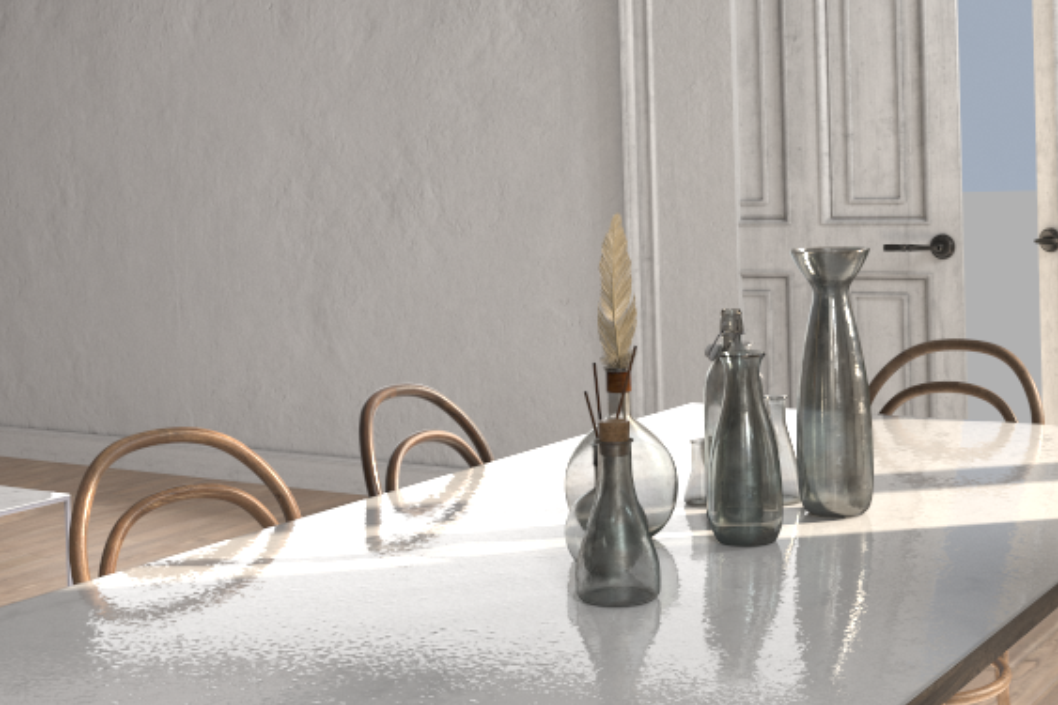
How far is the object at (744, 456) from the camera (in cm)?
225.8
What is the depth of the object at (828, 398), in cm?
241.5
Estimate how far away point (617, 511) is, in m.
1.935
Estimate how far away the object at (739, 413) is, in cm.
239.2
